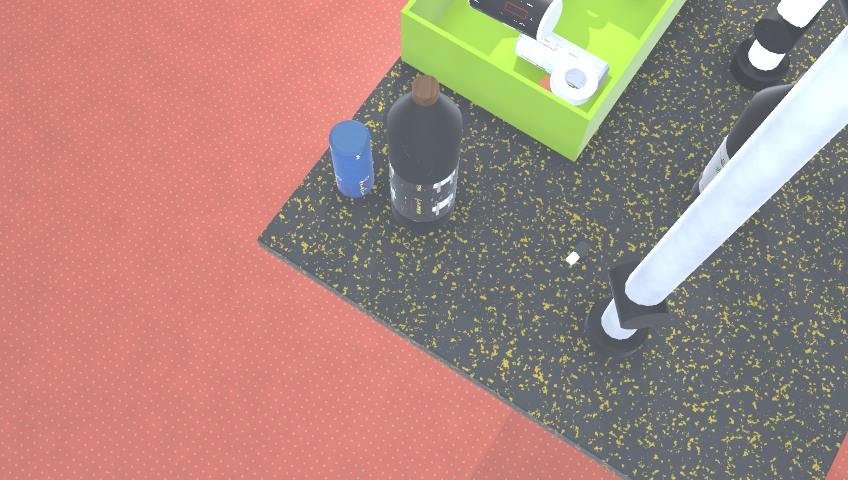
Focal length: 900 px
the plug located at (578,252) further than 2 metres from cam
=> nope
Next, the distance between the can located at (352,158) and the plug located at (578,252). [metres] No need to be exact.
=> about 0.3 metres
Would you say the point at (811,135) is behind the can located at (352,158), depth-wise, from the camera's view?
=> nope
